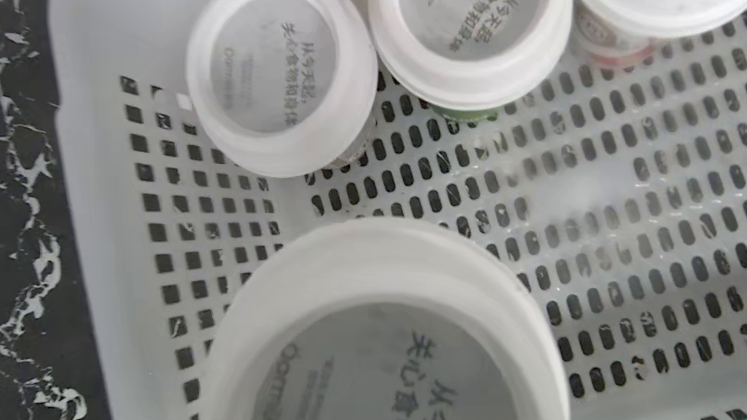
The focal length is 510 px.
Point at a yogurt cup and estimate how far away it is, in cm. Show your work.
Position in the image: (280, 50)
Opposite edges: (187, 72), (376, 72)
Apparent span = 376 − 187 = 189 px
True span ≈ 6.7 cm
Depth = focal length × true span / apparent span = 510 × 6.7 / 189 = 18.1 cm
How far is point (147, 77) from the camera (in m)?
0.189
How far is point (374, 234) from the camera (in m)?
0.086
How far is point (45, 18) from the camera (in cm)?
29.5
